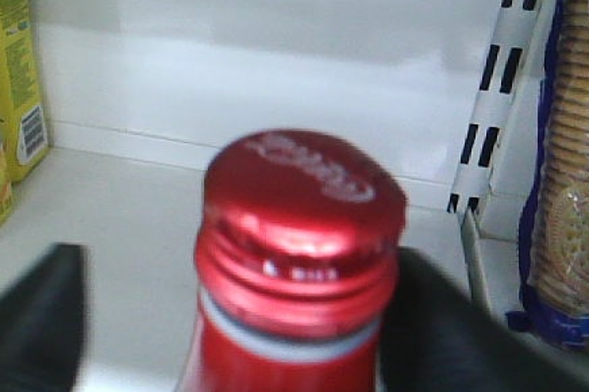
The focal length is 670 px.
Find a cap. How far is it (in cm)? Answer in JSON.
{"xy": [305, 216], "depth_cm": 7.9}
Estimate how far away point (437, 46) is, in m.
0.37
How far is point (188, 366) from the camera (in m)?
0.10
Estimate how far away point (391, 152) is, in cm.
40.8
